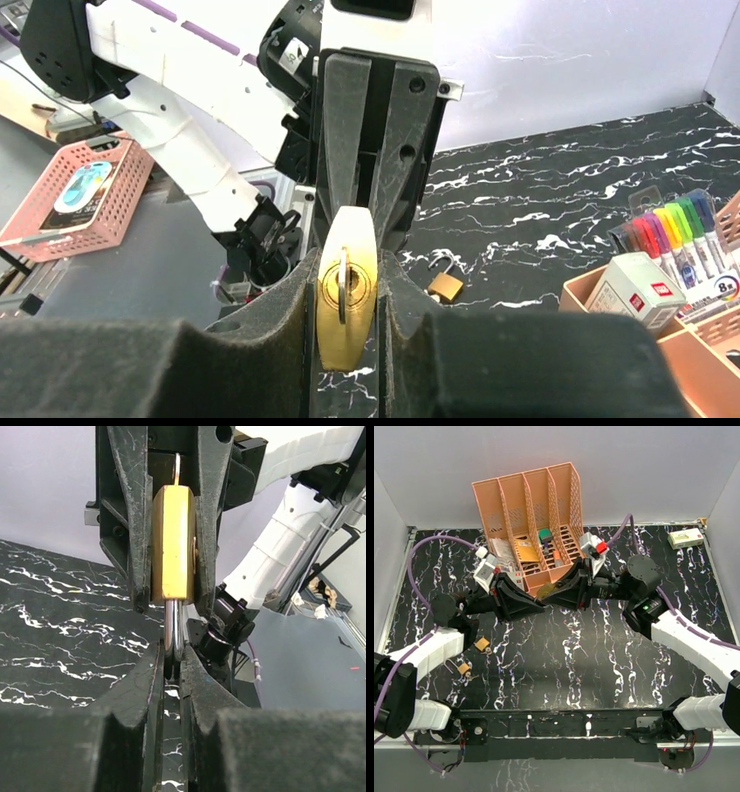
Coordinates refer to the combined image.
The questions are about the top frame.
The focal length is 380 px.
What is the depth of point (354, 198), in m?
0.18
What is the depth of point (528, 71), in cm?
67.4
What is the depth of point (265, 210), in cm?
51.0
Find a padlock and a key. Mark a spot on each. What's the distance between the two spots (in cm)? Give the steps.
Padlock: pixel (346, 335), depth ≈ 10.6 cm
Key: pixel (343, 292), depth ≈ 10.5 cm
Offset in the image plane ≈ 1.2 cm
Depth offset = 10.6 − 10.5 = 0.1 cm
Distance = √(offset in the image plane² + depth offset²) = √(1.2² + 0.1²) = 1.2 cm
